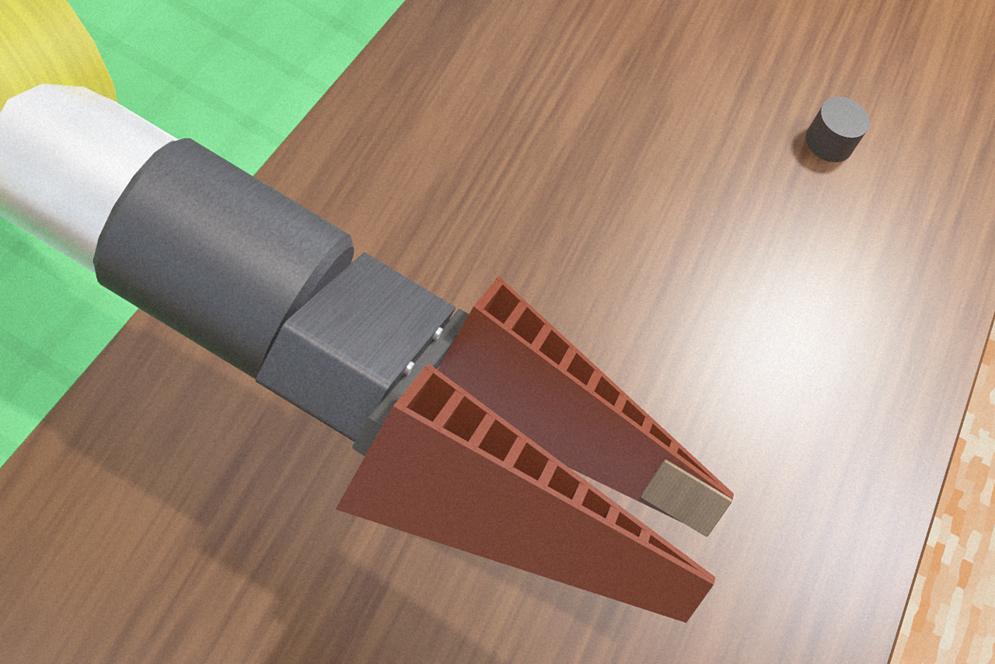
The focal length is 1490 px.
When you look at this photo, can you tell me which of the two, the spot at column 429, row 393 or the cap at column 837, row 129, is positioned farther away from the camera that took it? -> The cap at column 837, row 129.
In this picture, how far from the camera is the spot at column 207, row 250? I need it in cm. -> 48.0 cm.
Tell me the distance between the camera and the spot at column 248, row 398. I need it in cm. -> 68.4 cm.
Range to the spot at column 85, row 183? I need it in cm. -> 48.4 cm.
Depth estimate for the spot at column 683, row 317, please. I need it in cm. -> 75.4 cm.
